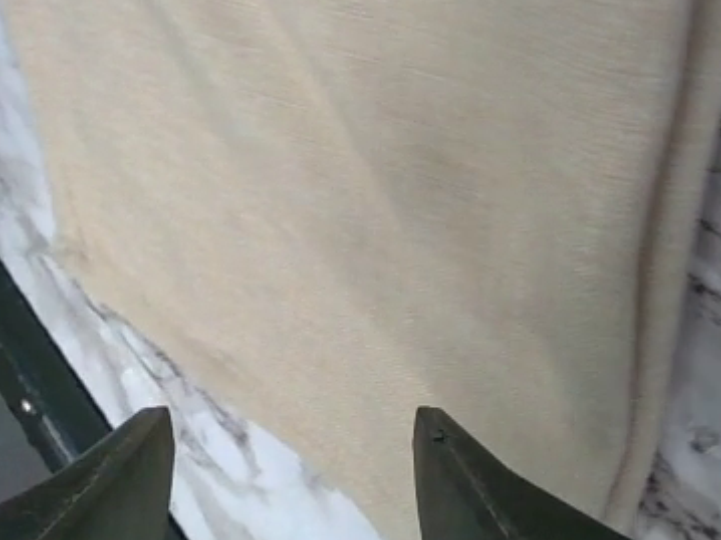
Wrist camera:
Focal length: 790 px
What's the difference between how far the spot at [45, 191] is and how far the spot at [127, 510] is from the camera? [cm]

22.5 centimetres.

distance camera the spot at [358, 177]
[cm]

19.1 centimetres.

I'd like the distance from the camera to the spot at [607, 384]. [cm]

16.0 centimetres.

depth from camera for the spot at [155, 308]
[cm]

29.3 centimetres.

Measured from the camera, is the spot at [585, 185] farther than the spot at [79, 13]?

No.

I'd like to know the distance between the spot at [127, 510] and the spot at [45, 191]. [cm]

25.6 centimetres.

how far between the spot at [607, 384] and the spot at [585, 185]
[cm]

4.1 centimetres.

